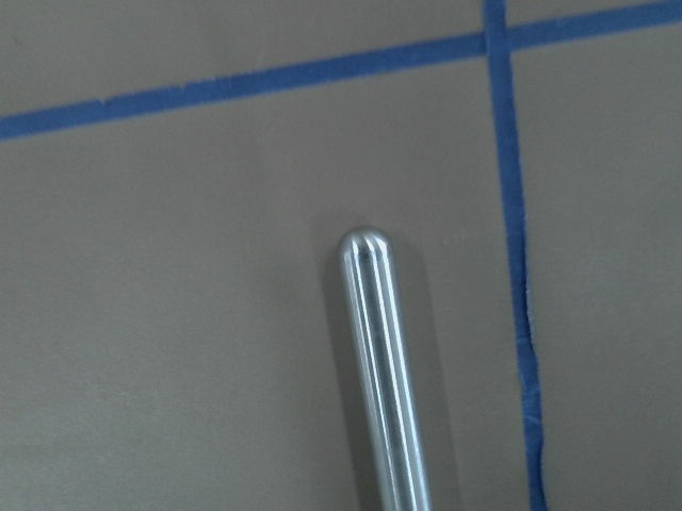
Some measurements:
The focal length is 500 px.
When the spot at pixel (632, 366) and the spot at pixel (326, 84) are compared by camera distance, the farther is the spot at pixel (632, 366).
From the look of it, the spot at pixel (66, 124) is 8 inches from the camera.
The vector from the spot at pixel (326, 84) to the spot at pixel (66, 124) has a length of 4 inches.
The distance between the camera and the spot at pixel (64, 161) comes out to 8 inches.
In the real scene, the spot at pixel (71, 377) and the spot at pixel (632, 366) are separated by 11 inches, point to point.
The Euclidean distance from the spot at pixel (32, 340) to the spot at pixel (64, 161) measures 3 inches.
